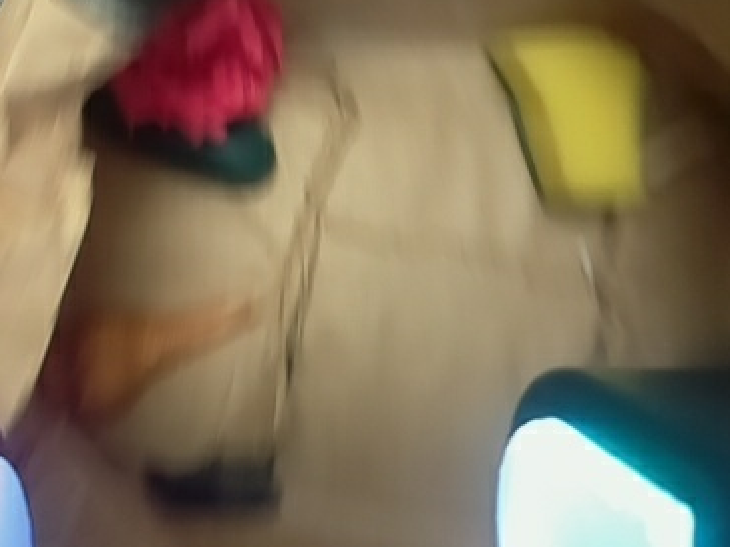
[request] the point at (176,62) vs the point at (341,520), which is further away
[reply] the point at (341,520)
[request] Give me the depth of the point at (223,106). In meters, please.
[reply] about 0.200 meters
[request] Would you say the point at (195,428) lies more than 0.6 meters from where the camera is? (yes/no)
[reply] no
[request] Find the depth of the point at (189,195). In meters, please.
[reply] about 0.234 meters
